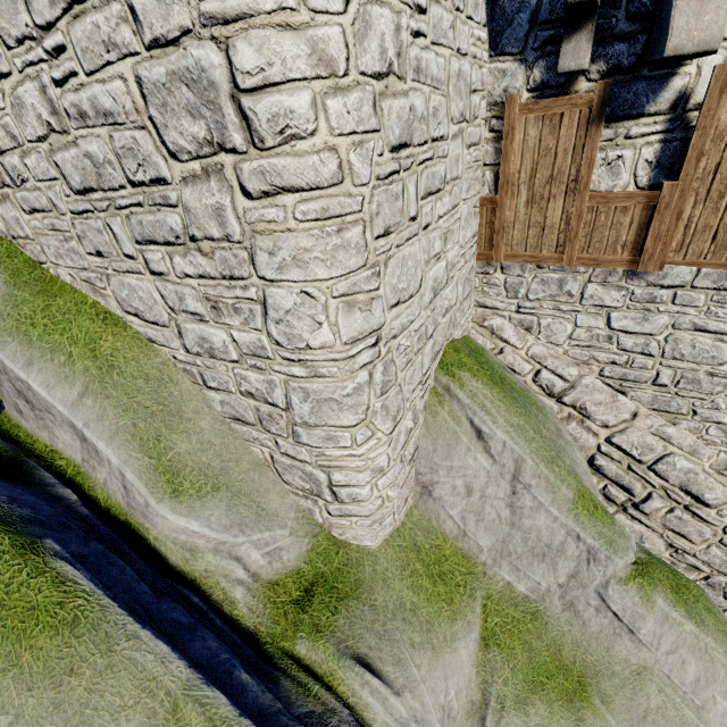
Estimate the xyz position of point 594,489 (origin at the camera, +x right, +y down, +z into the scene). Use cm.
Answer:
(371, 201, 583)

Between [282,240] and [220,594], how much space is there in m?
3.82

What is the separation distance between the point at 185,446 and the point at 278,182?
3.16m

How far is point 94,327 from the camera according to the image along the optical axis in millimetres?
4277

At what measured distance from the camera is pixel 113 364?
13.6 feet

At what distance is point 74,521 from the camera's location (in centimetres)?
360

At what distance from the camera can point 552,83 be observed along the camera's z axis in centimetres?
451

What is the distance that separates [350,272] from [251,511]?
10.3ft

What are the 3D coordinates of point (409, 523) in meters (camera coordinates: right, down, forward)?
(0.65, 2.25, 5.12)

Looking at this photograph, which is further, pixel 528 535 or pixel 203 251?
pixel 528 535

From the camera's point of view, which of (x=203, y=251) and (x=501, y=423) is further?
(x=501, y=423)

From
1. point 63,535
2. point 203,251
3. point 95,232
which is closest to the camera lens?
point 203,251

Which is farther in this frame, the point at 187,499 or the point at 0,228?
the point at 0,228

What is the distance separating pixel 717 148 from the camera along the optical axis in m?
4.12

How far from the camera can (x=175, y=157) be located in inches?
104

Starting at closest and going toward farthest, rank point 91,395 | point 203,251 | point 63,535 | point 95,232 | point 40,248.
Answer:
point 203,251, point 63,535, point 95,232, point 91,395, point 40,248

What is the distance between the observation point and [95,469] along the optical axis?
4184 millimetres

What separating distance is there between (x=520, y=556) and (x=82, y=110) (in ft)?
21.9

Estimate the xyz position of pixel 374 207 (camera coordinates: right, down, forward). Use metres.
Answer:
(0.08, -1.21, 2.81)

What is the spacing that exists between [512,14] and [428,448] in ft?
18.0

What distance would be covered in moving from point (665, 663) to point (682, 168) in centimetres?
617

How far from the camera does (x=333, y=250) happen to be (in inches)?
106

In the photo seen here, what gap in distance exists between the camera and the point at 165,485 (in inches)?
157
